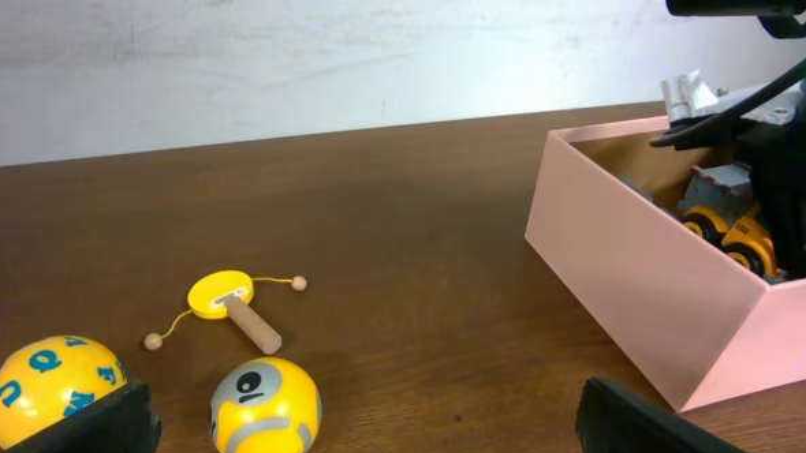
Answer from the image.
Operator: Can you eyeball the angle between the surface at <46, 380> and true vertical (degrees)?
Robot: Approximately 68 degrees
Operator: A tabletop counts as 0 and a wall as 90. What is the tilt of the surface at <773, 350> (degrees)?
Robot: Approximately 89 degrees
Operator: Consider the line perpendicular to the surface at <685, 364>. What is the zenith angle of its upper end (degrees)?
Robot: Approximately 90 degrees
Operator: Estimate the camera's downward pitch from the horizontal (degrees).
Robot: Approximately 35 degrees
